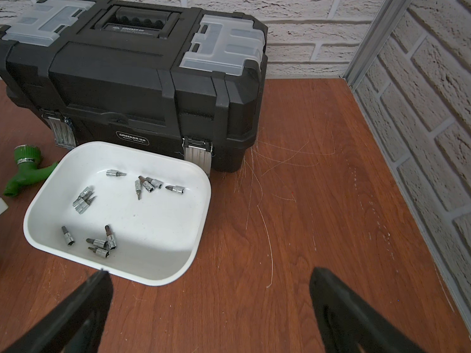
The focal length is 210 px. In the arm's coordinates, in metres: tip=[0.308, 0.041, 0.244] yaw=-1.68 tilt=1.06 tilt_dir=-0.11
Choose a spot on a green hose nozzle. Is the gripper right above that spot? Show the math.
Green hose nozzle: at (28, 169)
Going straight down, the gripper lands at: (213, 304)
Error right in the image ≈ -0.325 m
Error up in the image ≈ 0.185 m
Image right, in the arm's axes = (cos(yaw), sin(yaw)) = (cos(-1.68), sin(-1.68)) = (-0.109, -0.994)
Image up, in the arm's axes = (-sin(yaw), cos(yaw)) = (0.994, -0.109)
Move = error right × image right + error up × image up = -0.325 × (-0.109, -0.994) + 0.185 × (0.994, -0.109) = (0.219, 0.303) m
Goal = tip + move = (0.308, 0.041) + (0.219, 0.303) = (0.527, 0.344) m
Length of the move = √(0.219² + 0.303²) = 0.374 m
Lined up (within 0.02 m)? 0.374 ≥ 0.02, so no
